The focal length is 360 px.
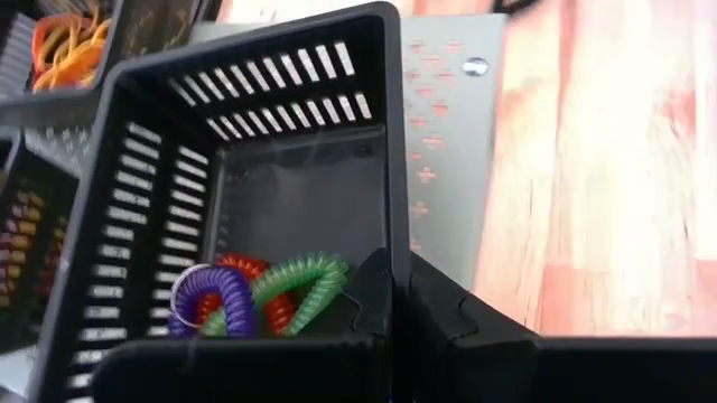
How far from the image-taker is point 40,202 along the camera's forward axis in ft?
0.584

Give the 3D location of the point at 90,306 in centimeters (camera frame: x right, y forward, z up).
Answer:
(-9.5, 12.6, -3.6)

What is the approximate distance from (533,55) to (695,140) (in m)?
0.137

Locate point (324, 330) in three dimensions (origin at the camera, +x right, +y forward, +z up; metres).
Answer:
(-0.006, 0.061, -0.021)

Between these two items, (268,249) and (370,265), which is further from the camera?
(268,249)

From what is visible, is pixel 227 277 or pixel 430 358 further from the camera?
pixel 227 277

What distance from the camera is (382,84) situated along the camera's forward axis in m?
0.146

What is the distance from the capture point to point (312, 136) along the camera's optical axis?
0.568 ft

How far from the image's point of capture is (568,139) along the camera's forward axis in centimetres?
29.1

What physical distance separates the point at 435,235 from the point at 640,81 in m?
0.260

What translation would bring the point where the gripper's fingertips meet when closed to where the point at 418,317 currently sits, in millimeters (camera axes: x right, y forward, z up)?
(2, -35, -4)

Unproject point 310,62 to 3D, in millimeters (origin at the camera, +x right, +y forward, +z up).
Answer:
(-19, 135, 53)

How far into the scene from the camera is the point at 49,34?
9.82 inches

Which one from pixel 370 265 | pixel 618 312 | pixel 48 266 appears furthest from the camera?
pixel 618 312

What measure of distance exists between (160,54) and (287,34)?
2.03 inches

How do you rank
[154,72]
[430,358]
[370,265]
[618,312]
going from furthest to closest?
[618,312]
[154,72]
[370,265]
[430,358]

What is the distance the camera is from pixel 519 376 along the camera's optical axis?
0.122 feet

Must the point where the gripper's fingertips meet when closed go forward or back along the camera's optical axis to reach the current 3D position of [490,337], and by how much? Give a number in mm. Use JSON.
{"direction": "back", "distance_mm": 52}

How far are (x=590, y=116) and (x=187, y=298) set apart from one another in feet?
1.028

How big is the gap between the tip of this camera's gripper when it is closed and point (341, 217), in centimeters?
5.5

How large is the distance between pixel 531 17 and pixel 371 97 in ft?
0.869

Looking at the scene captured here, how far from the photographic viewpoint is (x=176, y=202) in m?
0.160

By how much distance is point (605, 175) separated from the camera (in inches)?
10.90

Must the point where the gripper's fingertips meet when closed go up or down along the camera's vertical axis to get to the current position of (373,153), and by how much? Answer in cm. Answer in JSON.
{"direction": "up", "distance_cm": 4.2}

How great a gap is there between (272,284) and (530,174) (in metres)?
0.238

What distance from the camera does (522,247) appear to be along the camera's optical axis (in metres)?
0.281
